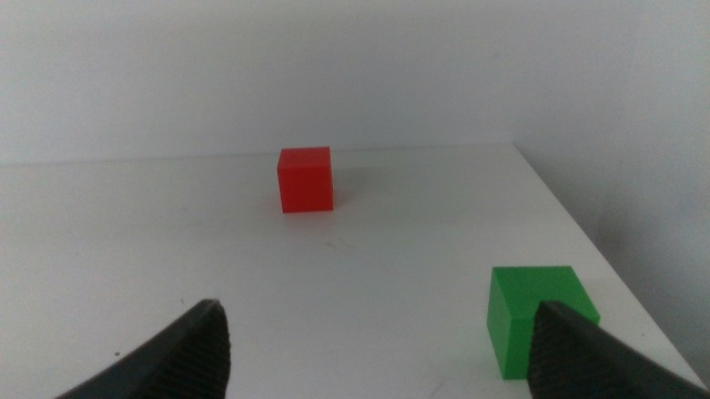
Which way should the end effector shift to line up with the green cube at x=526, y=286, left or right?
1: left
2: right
2: right
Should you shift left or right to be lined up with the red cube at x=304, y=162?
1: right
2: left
2: left
